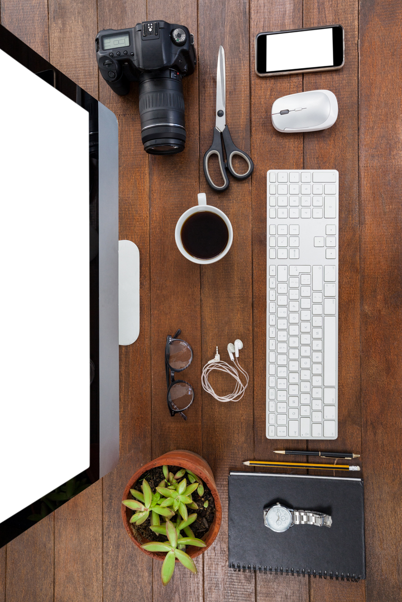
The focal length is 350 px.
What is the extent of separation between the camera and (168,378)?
0.80 meters

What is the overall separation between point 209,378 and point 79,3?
916 millimetres

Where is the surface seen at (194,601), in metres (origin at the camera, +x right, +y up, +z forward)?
(-0.02, -0.70, 0.81)

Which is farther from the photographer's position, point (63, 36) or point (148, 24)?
point (63, 36)

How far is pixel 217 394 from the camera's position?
802mm

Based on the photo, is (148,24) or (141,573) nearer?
(148,24)

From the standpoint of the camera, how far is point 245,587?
2.62 ft

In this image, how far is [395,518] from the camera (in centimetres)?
77

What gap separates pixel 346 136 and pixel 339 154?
4 centimetres

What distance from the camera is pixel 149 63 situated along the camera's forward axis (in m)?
0.69

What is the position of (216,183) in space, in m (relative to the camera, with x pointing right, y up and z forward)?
(0.04, 0.27, 0.80)

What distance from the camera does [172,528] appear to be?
2.10 feet

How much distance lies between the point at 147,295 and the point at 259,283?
26 cm

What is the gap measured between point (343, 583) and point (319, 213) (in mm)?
817

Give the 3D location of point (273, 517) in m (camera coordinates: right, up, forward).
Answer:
(0.16, -0.47, 0.76)

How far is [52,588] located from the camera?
83 centimetres

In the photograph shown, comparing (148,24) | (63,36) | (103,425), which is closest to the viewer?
(103,425)

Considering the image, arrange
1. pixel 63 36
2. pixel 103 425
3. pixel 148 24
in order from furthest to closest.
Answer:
1. pixel 63 36
2. pixel 148 24
3. pixel 103 425

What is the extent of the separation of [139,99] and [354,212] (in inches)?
20.5

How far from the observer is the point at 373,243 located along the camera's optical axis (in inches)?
30.6

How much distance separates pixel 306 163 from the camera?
2.57 ft

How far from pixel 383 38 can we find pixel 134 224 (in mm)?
675
